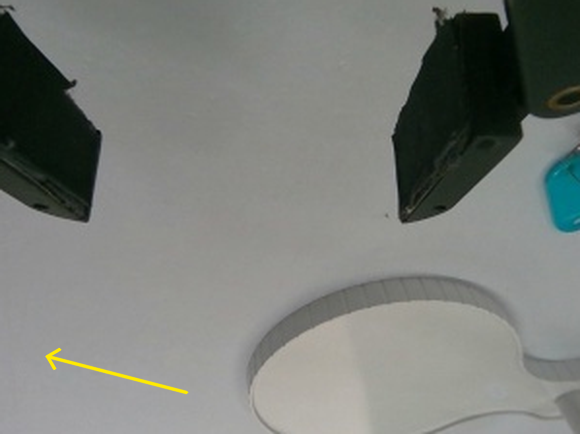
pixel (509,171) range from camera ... 7 in
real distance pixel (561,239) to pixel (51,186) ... 9 in
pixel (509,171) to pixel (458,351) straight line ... 5 in
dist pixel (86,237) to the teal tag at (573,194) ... 9 in
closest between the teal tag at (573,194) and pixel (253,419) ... the teal tag at (573,194)
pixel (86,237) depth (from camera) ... 7 in
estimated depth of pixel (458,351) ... 10 in
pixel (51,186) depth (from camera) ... 3 in
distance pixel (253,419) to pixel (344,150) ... 9 in
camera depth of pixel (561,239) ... 9 in
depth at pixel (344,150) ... 7 in
